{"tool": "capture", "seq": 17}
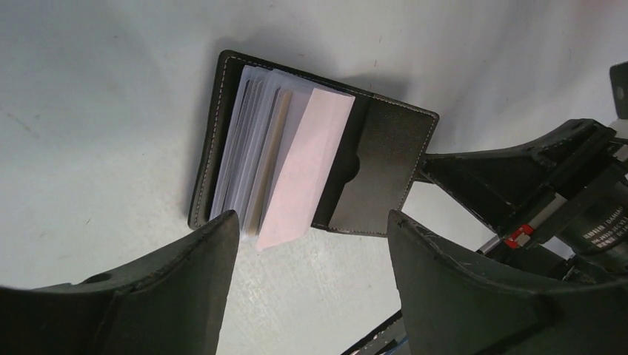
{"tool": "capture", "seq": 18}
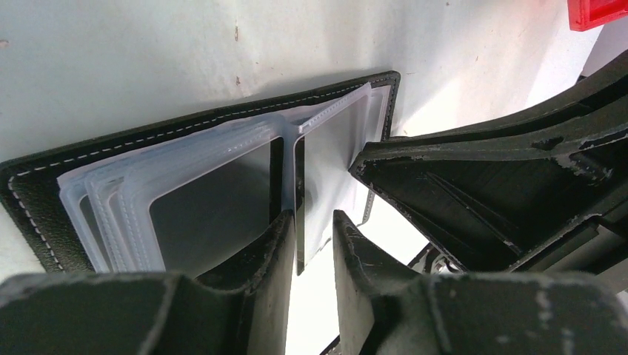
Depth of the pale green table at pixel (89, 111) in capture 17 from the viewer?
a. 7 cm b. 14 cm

b. 14 cm

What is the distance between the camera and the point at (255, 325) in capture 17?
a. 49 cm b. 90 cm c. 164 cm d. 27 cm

d. 27 cm

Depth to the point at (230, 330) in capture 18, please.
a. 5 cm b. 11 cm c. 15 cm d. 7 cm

a. 5 cm

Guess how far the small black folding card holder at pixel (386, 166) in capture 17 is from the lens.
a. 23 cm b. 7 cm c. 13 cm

a. 23 cm

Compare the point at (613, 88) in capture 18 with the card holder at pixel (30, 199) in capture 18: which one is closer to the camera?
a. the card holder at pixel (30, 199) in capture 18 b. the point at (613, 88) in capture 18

a. the card holder at pixel (30, 199) in capture 18

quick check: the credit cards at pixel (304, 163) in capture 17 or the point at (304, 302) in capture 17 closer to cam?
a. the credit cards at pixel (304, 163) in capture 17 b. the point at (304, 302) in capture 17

a. the credit cards at pixel (304, 163) in capture 17

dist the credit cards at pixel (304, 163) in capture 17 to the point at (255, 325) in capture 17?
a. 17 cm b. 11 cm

a. 17 cm

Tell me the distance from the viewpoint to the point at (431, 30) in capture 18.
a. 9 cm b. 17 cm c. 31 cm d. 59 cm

b. 17 cm

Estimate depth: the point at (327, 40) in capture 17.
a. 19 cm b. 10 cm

a. 19 cm

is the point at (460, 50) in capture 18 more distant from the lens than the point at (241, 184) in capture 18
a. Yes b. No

a. Yes

